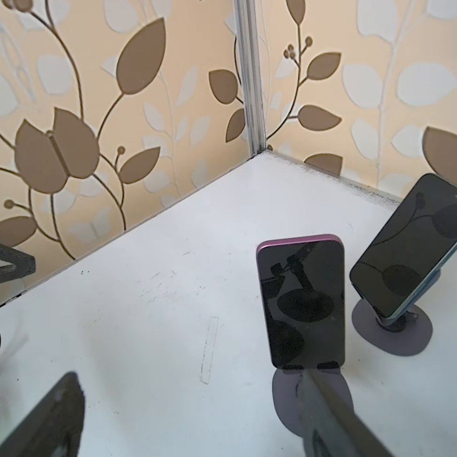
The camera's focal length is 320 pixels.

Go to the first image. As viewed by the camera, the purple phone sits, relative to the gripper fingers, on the right.
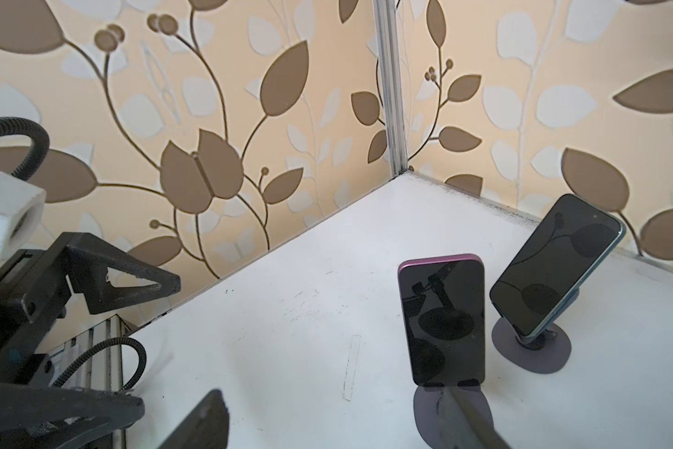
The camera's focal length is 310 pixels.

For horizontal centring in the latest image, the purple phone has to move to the left.
